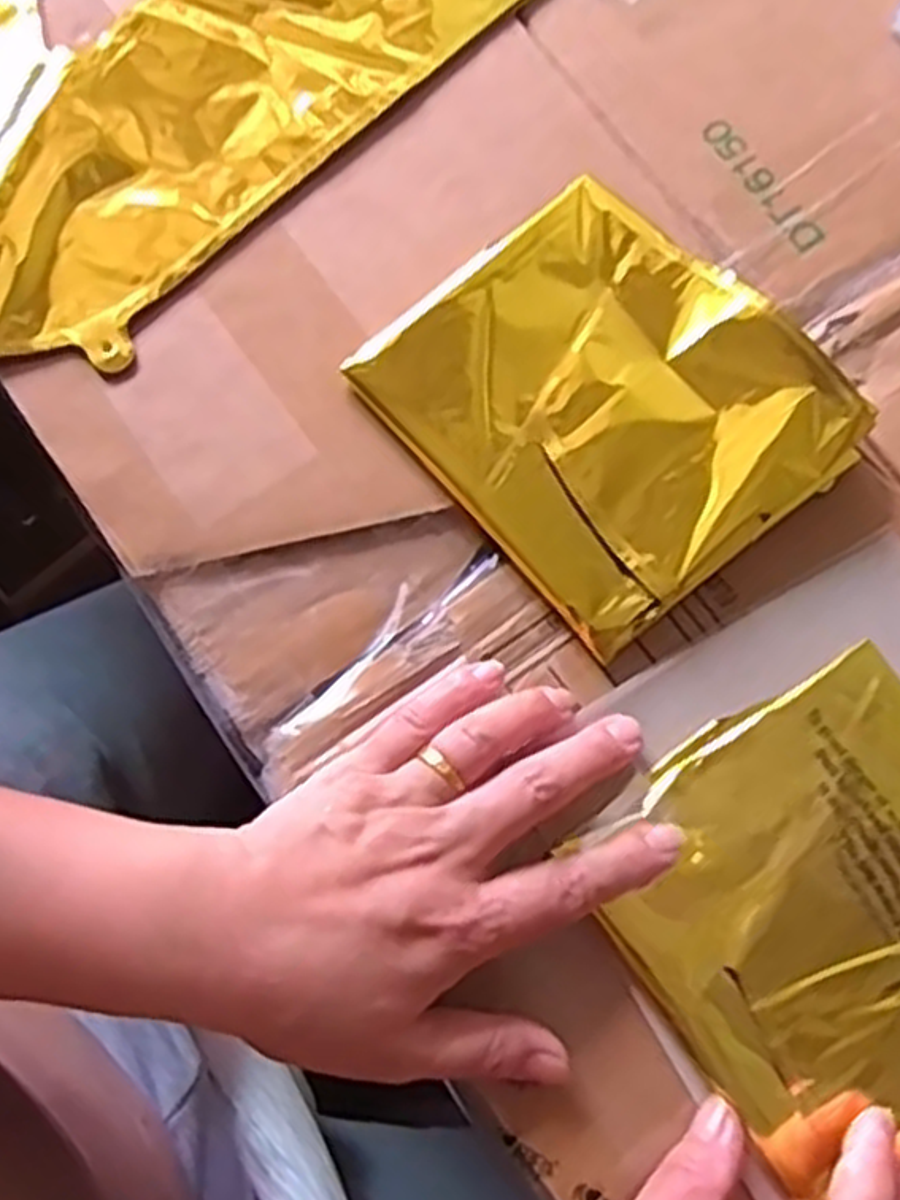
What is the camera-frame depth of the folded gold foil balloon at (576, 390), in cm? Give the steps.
Edge pixels: (477, 254), (745, 549)
Real size parallel to the image plane ≈ 13.8 cm
Size in pixels = √((745 − 477)² + (549 − 254)²) = 399 px
Focal length ≈ 1100 px
Distance from the camera = focal length × real size ÷ size in pixels = 1100 × 13.8 ÷ 399 = 38.0 cm
